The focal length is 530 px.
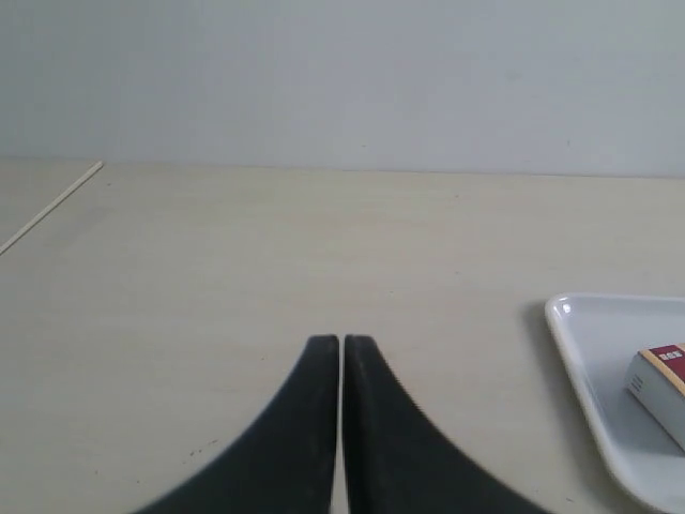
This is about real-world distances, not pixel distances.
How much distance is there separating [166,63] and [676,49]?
1.857 ft

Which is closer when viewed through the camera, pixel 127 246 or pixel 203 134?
pixel 127 246

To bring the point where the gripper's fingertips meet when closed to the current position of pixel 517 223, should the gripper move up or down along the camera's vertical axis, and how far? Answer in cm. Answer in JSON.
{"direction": "up", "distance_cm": 4.2}

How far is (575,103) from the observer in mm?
612

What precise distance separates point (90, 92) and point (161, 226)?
219 mm

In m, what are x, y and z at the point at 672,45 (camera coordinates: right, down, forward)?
(0.357, -0.202, 0.572)

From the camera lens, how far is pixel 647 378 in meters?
0.316

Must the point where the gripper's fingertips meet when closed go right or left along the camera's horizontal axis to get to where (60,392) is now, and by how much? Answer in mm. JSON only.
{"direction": "left", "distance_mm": 190}

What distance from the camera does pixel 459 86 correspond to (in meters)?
0.606

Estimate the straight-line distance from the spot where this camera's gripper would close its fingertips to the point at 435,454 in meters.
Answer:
0.049

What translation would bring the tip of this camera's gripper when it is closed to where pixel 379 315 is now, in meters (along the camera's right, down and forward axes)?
(0.030, 0.034, 0.302)

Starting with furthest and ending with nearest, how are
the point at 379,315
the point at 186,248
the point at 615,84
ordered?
the point at 615,84
the point at 186,248
the point at 379,315

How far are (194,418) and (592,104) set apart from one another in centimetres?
54.1

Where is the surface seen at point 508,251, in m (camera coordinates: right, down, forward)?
(0.160, 0.017, 0.503)

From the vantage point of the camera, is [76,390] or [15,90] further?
[15,90]

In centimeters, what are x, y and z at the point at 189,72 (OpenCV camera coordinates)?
(-17.6, -18.8, 61.8)

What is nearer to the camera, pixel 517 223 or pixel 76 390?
pixel 76 390

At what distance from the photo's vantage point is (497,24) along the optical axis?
566mm

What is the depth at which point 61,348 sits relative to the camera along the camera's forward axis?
39.5 centimetres

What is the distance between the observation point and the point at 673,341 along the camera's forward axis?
389mm

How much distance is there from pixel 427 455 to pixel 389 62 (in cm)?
57.2

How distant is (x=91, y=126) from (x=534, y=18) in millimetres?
536

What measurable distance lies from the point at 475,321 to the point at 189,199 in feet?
1.157

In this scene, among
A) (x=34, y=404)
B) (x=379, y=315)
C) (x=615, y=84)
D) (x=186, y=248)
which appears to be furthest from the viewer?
(x=615, y=84)

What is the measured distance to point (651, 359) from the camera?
31.1 centimetres

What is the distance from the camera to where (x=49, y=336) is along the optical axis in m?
0.406

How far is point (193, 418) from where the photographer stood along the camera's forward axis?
0.337 metres
